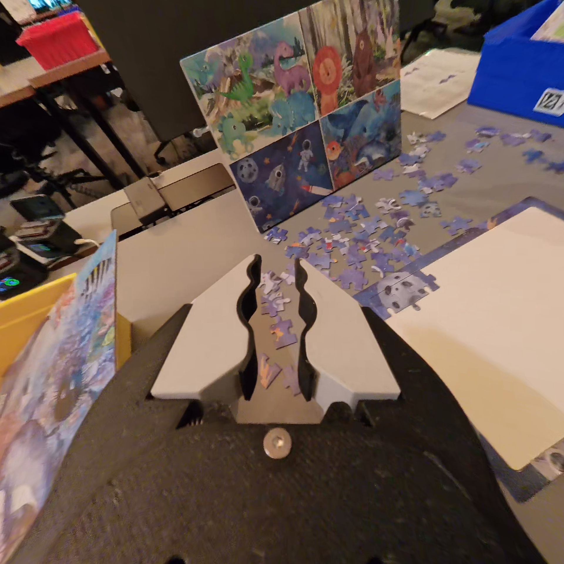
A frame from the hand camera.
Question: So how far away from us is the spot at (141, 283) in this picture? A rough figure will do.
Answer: Approx. 38 centimeters.

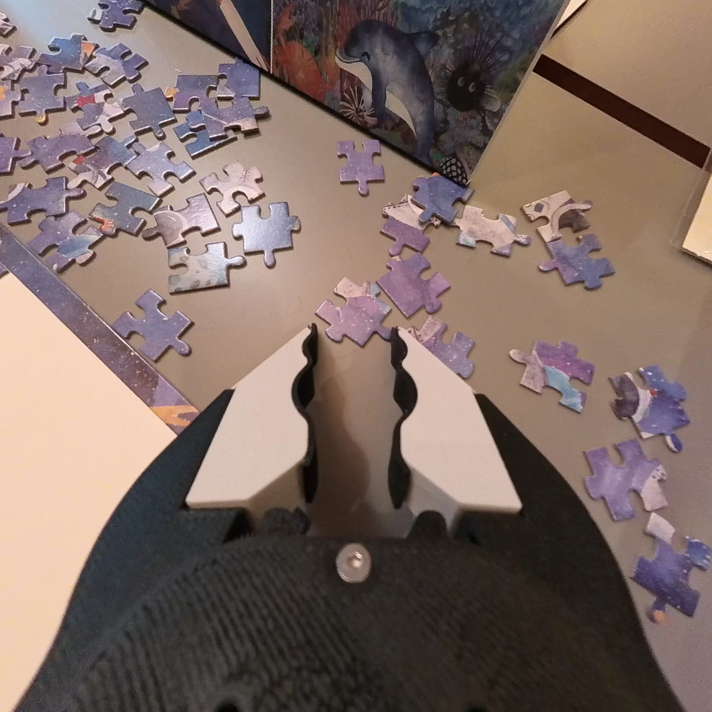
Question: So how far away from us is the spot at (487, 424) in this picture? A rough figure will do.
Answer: Approx. 8 centimeters.

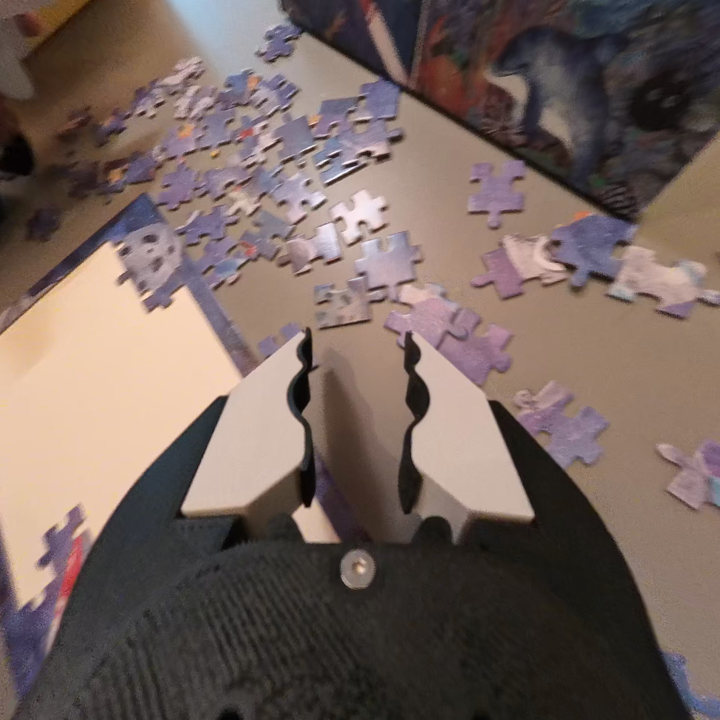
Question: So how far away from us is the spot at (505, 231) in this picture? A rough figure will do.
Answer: Approx. 16 centimeters.

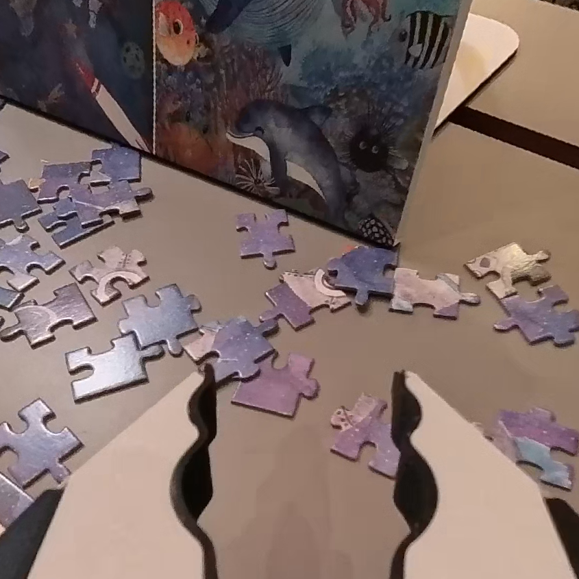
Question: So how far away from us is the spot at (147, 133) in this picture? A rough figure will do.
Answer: Approx. 34 centimeters.

